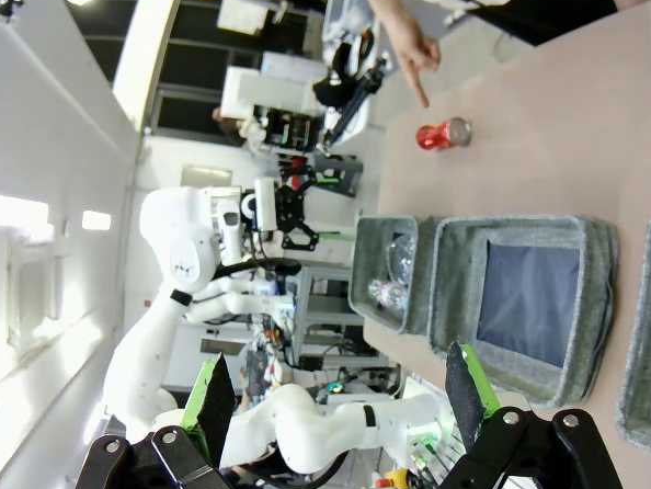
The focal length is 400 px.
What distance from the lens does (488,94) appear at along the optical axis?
650mm

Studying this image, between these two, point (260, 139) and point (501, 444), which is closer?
point (501, 444)

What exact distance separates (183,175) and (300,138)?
1898mm

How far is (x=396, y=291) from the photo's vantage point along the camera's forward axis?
2.708 feet

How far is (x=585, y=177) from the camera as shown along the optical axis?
0.44 metres

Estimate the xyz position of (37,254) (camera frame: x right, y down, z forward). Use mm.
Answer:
(-2168, 61, 2486)

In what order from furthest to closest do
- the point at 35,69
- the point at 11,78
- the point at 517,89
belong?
1. the point at 35,69
2. the point at 11,78
3. the point at 517,89

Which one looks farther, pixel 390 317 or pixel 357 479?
pixel 357 479

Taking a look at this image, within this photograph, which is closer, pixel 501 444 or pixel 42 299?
pixel 501 444

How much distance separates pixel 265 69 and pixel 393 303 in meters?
4.81

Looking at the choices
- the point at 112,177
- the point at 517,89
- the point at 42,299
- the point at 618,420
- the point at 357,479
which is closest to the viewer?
the point at 618,420

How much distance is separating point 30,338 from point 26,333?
0.08 m

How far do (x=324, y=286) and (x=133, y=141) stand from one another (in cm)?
406.9

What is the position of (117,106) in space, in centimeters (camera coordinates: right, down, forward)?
(-249.1, -166.9, 420.3)

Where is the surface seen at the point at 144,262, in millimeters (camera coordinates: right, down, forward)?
(-2526, 239, 5220)

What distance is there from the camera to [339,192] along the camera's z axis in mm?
3837

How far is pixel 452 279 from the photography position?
2.073 feet

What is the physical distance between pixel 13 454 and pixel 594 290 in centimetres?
309.3

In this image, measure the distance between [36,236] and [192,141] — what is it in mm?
3319

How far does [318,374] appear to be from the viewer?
242.1 cm

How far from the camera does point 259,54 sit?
5.56 meters

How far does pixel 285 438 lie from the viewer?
2.500 ft

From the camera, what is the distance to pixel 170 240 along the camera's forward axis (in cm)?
64.4
